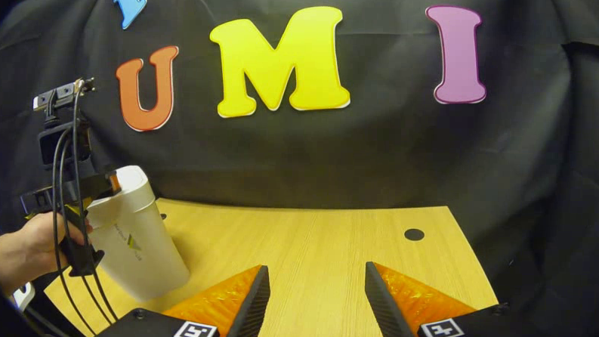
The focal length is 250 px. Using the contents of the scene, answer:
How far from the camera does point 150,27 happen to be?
1.839ft

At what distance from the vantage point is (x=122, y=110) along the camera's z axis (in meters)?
0.685

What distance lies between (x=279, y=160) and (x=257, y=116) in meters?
0.146

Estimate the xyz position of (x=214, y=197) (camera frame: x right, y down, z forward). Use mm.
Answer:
(-287, 111, 777)

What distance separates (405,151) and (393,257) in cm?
30.0

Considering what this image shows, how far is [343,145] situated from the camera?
595 millimetres

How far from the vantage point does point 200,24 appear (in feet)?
1.790

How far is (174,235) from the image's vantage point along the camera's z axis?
0.648 metres

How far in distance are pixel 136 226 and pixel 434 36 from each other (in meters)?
0.788

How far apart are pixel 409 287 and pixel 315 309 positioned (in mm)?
366

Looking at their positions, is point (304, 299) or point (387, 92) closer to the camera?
point (304, 299)

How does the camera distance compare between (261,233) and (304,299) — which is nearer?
(304,299)

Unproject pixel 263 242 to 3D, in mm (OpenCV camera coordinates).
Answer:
(-97, 221, 602)

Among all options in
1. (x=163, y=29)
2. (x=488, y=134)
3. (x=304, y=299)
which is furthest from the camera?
(x=163, y=29)

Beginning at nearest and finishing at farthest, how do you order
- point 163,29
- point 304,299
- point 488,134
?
1. point 304,299
2. point 488,134
3. point 163,29

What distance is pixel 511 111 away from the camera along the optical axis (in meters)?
0.448

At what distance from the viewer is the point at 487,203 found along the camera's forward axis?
0.574 m

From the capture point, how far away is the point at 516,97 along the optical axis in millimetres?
427

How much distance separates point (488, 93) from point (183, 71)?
0.849 meters

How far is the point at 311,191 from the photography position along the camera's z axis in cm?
69.1

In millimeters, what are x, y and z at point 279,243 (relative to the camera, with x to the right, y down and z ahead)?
(-55, 220, 595)

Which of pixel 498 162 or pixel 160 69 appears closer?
pixel 498 162

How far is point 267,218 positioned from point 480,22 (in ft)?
2.915
